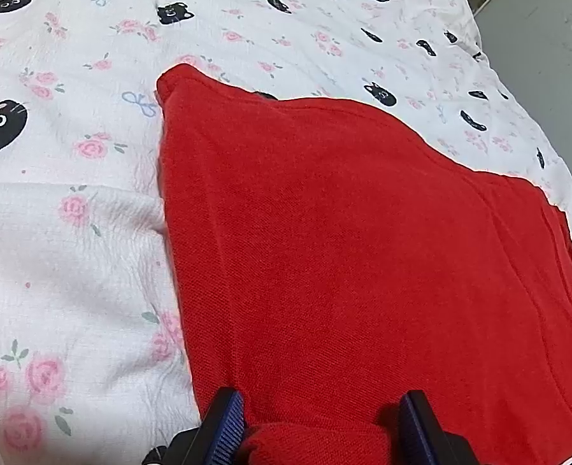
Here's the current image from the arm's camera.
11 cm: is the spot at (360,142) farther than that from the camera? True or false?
True

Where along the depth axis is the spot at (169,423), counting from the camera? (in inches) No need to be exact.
~4 in

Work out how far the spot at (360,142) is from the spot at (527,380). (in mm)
~142 mm

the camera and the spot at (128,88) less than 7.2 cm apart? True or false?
False

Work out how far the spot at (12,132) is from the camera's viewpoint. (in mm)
~119 mm

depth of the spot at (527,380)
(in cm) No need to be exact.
~15 cm

